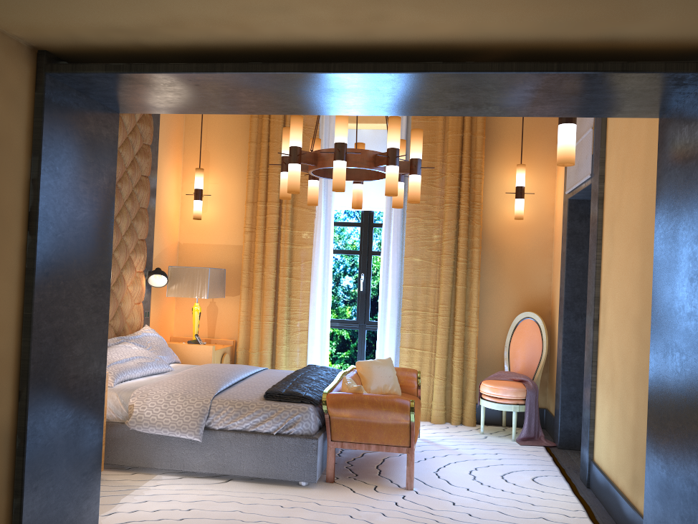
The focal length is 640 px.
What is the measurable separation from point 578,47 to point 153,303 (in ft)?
16.6

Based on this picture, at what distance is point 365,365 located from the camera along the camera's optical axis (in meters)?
5.43

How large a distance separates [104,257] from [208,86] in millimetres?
984

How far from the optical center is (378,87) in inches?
96.8

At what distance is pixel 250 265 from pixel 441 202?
6.74 feet

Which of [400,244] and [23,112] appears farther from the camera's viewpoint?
[400,244]

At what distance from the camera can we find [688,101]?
2.39m

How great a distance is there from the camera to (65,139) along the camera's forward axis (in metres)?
2.62

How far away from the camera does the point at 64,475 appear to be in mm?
2695

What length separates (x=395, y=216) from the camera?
6372 mm

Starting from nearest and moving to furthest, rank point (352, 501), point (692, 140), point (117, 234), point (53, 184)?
point (692, 140) → point (53, 184) → point (352, 501) → point (117, 234)

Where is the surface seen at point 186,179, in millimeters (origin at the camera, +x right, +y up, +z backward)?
(-1749, 887, -6862)

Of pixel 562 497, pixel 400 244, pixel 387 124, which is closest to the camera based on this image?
pixel 562 497

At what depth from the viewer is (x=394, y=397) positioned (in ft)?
13.7

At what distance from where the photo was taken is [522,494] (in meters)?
4.16

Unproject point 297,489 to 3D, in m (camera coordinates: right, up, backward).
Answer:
(-0.33, -1.46, -4.04)

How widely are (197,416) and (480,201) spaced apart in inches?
137

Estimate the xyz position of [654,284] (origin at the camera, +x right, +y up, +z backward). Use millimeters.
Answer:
(1280, -93, -2660)

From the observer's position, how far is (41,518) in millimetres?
2551

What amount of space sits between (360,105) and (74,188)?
1265 mm

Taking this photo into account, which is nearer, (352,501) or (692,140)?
(692,140)

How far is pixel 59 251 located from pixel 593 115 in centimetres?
231

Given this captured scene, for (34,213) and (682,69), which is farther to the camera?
(34,213)
